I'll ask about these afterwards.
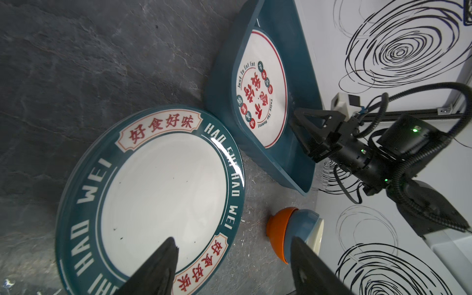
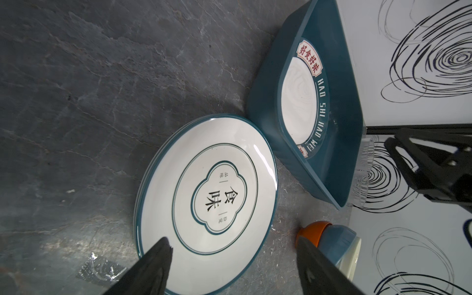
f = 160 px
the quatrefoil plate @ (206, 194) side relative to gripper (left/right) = left
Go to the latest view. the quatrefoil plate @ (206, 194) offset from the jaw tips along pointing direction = 0.092 m
